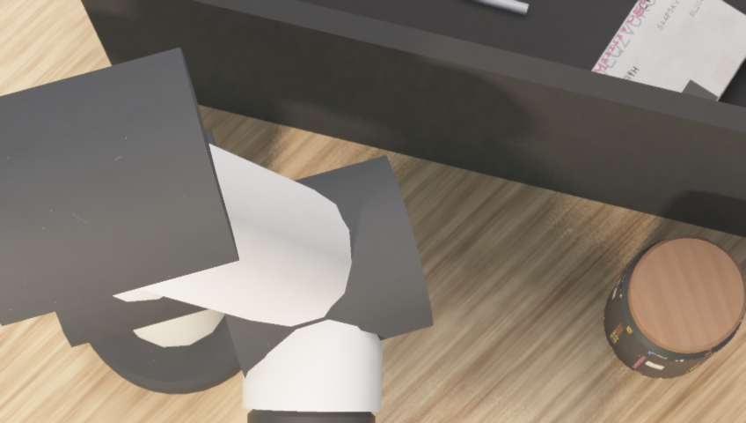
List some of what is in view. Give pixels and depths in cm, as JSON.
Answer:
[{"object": "jar", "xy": [675, 307], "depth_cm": 106.4}]

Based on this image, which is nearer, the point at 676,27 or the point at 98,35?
the point at 98,35

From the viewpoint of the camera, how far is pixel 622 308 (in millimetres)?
1085

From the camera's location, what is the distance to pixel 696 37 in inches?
46.41

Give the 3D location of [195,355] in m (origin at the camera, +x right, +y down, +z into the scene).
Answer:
(-0.103, 0.083, 1.137)

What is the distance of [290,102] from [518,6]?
0.164 m

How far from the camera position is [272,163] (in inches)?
47.08

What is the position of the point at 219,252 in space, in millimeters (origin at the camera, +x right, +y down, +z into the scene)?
(-59, 16, 758)

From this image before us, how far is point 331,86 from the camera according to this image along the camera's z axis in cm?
108.4

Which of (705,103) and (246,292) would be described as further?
(705,103)

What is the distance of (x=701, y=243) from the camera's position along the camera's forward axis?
107.1 cm

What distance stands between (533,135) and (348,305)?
0.198 meters

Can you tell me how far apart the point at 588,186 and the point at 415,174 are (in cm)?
10.7

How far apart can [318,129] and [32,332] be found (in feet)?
0.689

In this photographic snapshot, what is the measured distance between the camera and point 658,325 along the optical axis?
1062mm

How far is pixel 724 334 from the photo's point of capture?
1061 millimetres

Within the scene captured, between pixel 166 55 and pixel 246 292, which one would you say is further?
pixel 246 292

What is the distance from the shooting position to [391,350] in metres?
1.173
